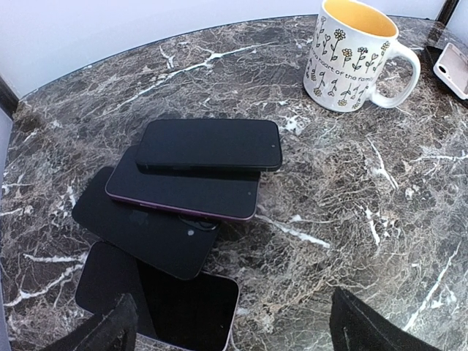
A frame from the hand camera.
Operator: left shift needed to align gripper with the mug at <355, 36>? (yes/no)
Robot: no
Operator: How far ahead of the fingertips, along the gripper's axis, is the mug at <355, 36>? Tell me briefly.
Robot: Looks like 6.4 inches.
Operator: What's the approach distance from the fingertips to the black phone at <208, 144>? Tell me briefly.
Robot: 7.0 inches ahead.
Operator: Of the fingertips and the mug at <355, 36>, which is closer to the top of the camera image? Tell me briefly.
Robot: The mug at <355, 36> is nearer the top of the camera image than the fingertips.
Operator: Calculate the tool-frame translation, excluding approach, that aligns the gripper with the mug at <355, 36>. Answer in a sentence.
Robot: Shift 4.5 inches to the right and 5.1 inches up.
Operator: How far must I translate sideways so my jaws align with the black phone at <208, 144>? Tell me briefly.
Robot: Best guess: 0.9 inches to the left.
